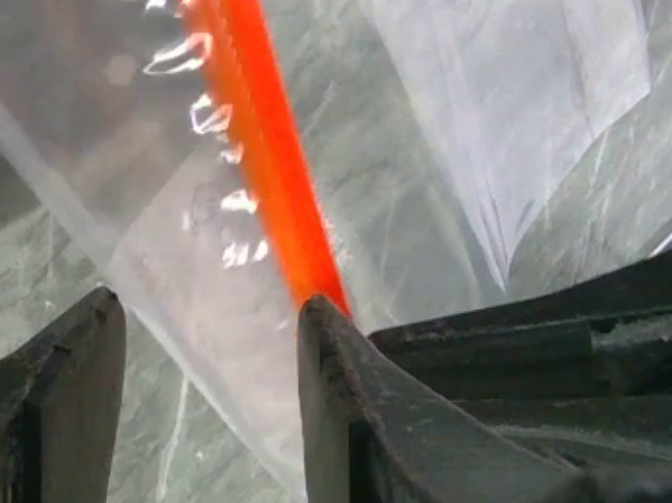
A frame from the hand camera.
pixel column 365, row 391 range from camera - 10 centimetres.
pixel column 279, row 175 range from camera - 18 centimetres.
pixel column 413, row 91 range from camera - 24 centimetres.
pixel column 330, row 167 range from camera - 23 centimetres.
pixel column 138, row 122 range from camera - 17 centimetres.
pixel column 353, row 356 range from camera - 11 centimetres.
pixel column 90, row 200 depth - 17 centimetres.
